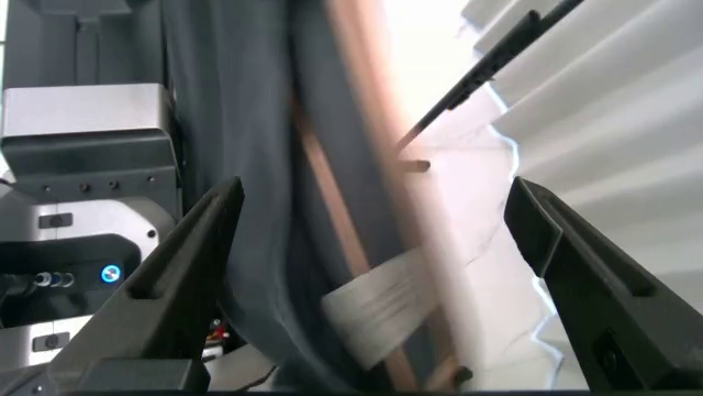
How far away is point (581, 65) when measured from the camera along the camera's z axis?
1084mm

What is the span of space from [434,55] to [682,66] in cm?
79.3

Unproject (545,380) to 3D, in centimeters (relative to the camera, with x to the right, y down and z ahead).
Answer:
(69.1, 63.0, 122.9)

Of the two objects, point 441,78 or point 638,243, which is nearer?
point 638,243

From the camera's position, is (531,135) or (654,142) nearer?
(654,142)

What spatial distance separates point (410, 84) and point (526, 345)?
104.7 centimetres

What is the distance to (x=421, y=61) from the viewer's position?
4.653ft

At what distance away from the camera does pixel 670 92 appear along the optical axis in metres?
0.893

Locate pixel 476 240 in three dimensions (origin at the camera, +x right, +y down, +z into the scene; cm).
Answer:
(46.6, 14.7, 129.2)

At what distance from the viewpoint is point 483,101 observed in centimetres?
145.9

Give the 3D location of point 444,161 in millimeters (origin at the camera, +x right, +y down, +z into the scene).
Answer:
(362, -147, 1341)

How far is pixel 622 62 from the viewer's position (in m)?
0.994

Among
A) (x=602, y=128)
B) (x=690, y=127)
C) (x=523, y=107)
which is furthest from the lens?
(x=523, y=107)

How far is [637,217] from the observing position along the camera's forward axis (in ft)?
3.220

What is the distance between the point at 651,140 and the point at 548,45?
47.7cm

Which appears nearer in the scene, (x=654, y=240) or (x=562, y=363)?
(x=654, y=240)

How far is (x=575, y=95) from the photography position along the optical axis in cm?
114.5

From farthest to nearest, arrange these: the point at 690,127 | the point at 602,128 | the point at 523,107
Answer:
the point at 523,107
the point at 602,128
the point at 690,127

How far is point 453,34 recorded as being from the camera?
149.7 centimetres

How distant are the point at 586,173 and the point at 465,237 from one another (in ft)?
1.430

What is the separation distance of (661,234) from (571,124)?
437mm

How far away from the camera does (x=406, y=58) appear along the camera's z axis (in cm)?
140.0

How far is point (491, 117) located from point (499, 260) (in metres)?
0.583
